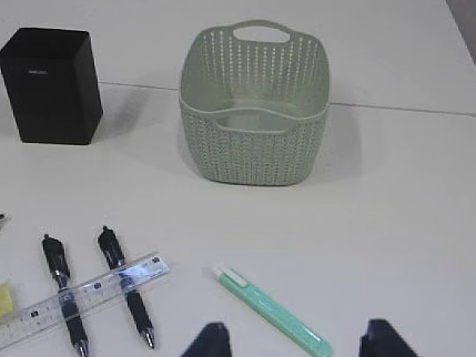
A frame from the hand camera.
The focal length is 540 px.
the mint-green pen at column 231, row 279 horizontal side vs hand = left
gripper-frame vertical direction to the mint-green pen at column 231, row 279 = down
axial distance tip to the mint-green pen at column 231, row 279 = 12 in
